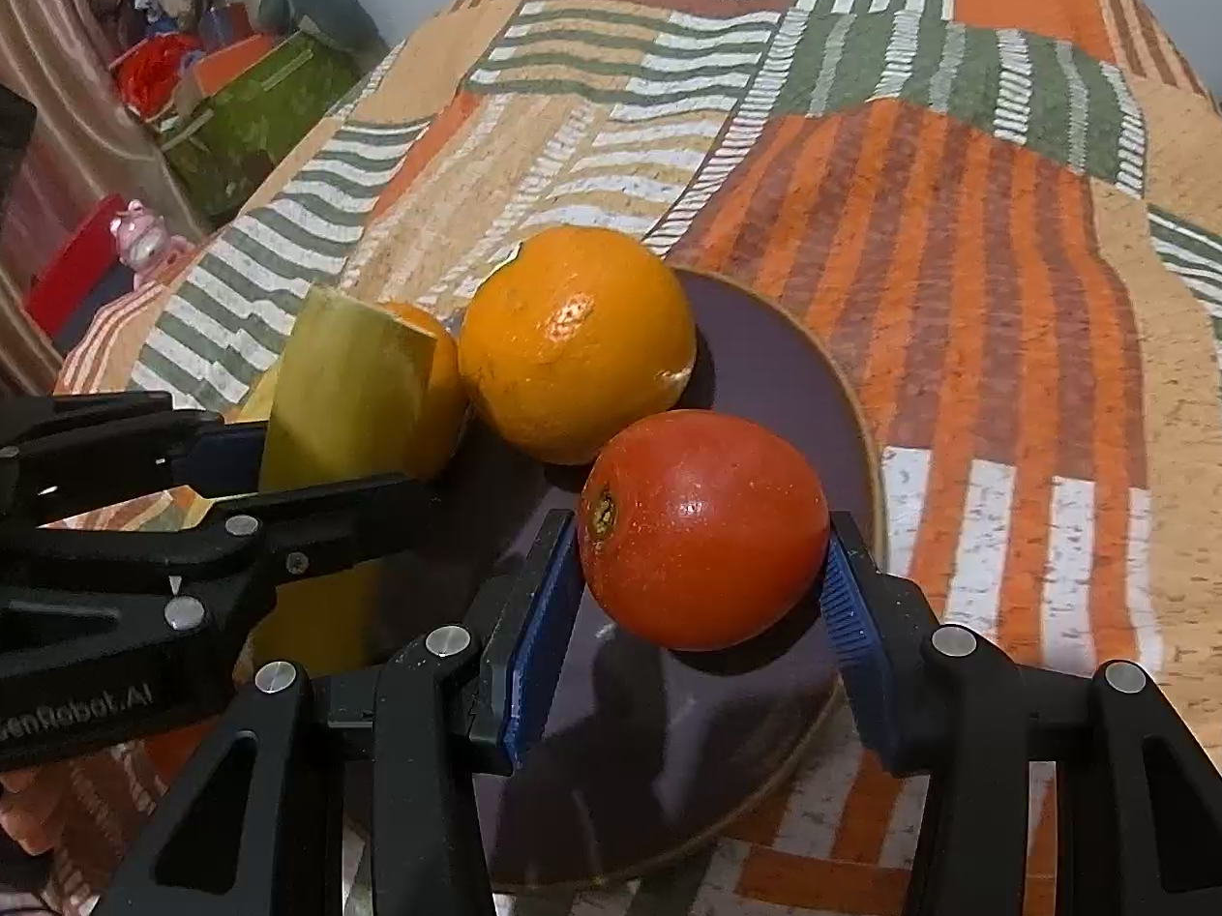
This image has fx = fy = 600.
What does the red tomato at (703,520) measure across? A rough figure will do. Reply in plain English.
Answer: The red tomato at (703,520) has a width of 43mm.
Give me the range from the camera to the red tomato at (703,520). A rough figure will do. Reply in plain English.
Answer: The red tomato at (703,520) sits 91mm from the camera.
Tell me how far into the scene the dark round plate at (655,748) sits, measured from the camera. A rough figure will do. Reply in plain English.
Answer: Measured from the camera, the dark round plate at (655,748) is 112mm away.
